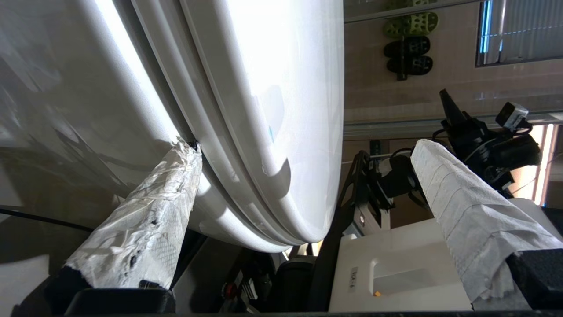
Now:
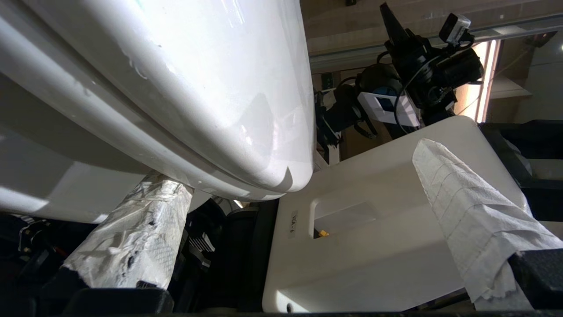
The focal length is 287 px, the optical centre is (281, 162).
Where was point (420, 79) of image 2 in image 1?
[476, 158]
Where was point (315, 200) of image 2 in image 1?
[374, 260]
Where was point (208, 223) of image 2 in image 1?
[257, 269]
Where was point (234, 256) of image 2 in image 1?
[289, 304]
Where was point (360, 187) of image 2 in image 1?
[420, 254]
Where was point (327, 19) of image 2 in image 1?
[379, 91]
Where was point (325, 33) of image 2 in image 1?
[376, 104]
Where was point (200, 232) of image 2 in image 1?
[248, 278]
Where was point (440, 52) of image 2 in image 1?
[496, 135]
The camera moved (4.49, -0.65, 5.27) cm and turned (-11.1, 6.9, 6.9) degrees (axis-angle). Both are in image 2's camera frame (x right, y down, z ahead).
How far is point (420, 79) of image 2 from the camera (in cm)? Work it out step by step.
Match in image 1: (476, 158)
Lens distortion: small
Corrected for the turn = (476, 158) rotated by (11.1, -6.9, -6.9) degrees = (429, 83)
Disparity in x = 429 - 420 = 9 px, too small to triangulate
Estimated depth ≈ 52.4 cm
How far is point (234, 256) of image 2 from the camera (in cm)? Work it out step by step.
Match in image 1: (289, 304)
Lens distortion: small
Corrected for the turn = (289, 304) rotated by (11.1, -6.9, -6.9) degrees = (268, 240)
Disparity in x = 268 - 234 = 34 px
Pixels from centre = 268 - 281 = -13 px
Depth = (focal length × move right - pixels from centre × move ahead) / disparity = (287 × 4.49 - (-13) × 5.27) / 34 = (1288.63 - (-68.51)) / 34 = 1357.14 / 34 = 39.9 cm
